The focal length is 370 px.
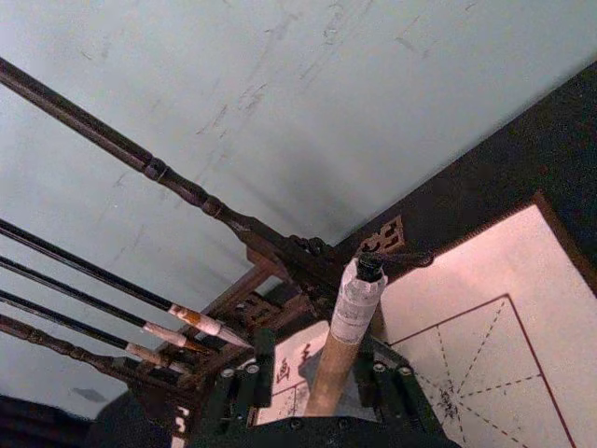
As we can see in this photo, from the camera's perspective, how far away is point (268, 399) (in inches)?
5.03

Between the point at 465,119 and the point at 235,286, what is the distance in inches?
9.27

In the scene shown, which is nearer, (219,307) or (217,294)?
(219,307)

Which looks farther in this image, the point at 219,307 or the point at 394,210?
the point at 394,210

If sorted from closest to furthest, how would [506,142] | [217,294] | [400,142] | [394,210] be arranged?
[506,142] → [400,142] → [394,210] → [217,294]

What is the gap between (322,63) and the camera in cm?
28.3

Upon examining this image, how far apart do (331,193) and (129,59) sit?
212 millimetres

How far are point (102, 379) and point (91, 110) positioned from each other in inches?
24.14

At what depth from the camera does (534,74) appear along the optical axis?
0.279 metres

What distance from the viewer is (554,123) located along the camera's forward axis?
0.866ft

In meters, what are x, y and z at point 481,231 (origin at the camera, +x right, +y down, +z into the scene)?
(0.132, 0.005, 0.260)

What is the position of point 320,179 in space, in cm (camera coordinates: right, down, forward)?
(2.3, -4.4, 35.9)

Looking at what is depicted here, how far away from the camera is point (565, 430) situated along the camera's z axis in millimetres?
169

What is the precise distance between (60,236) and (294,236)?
0.324m

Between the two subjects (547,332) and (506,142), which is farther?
(506,142)

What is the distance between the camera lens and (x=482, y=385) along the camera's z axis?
0.681ft

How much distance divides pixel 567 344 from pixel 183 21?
31.5 centimetres

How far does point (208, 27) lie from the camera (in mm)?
269

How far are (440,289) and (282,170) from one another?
0.179m

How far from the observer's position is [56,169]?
367 millimetres

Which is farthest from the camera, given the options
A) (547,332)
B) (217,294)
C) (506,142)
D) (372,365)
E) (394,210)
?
(217,294)

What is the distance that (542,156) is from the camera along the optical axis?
257 millimetres

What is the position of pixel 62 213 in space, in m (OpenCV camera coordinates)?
(-0.264, -0.013, 0.411)
